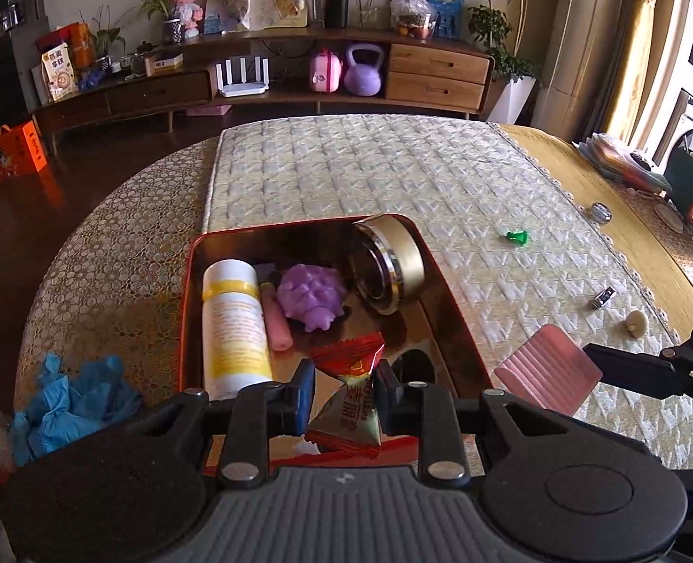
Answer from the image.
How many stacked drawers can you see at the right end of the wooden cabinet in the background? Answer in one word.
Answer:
Two
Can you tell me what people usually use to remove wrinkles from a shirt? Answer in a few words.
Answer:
A clothes iron
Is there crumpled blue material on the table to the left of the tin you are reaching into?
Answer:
Yes, there is.
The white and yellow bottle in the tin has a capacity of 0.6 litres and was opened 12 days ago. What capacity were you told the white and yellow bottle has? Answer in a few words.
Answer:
0.6 litres
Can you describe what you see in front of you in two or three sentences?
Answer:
I see a table with a pale patterned cover, and on it a red-rimmed open tin holding a white and yellow bottle, a bumpy purple object and a round container with a gold rim. My black gripper is at a red snack-like packet over the tin, and crumpled blue material lies to the left. Behind the table is a low wooden cabinet with plants and assorted items.
The red box at x=188, y=300: less than 400 millimetres from camera?
Answer:
Yes
